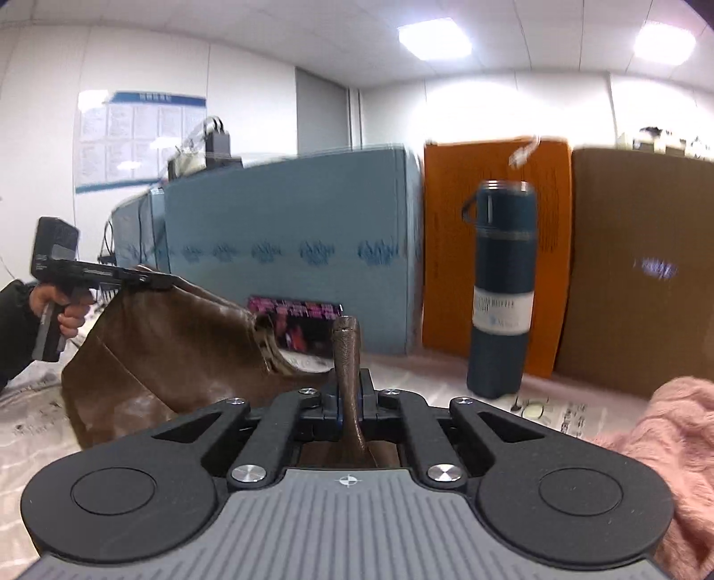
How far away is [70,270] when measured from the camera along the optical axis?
0.271 meters

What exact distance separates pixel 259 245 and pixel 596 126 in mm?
3808

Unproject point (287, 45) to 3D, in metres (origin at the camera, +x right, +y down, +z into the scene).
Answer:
(-0.582, -2.494, 2.548)

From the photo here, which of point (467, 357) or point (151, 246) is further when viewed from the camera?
point (151, 246)

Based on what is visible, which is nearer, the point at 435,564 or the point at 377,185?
the point at 435,564

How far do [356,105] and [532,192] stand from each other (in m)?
4.303

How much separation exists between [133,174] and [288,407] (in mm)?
2699

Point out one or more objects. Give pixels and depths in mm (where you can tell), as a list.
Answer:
- pink knit (670,442)
- dark blue flask (502,286): 296 mm
- blue foam board (290,250): 460 mm
- brown leather-like garment (179,353)
- cloth-covered table (424,375): 396 mm
- pink-and-black box (295,315): 468 mm

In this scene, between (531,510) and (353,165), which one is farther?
(353,165)

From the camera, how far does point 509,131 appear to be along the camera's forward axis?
3040 millimetres

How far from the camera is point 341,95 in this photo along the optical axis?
3.652 meters

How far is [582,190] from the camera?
28.3 cm

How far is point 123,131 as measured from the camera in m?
1.872

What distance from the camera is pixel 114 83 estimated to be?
169.1 centimetres

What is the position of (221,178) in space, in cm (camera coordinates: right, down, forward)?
(-19.8, -19.0, 47.9)

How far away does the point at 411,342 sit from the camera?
44.6 cm

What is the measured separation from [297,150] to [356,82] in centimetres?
137.9

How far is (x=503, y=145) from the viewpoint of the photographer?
0.324m
